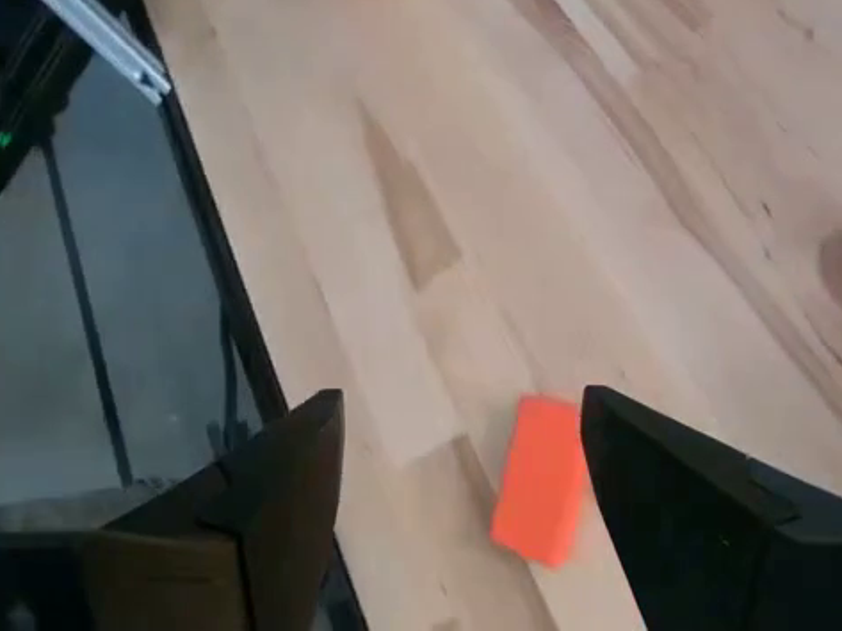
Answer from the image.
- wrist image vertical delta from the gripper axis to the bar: down by 8.3 cm
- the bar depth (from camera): 22.3 cm
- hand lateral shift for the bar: right by 3.8 cm
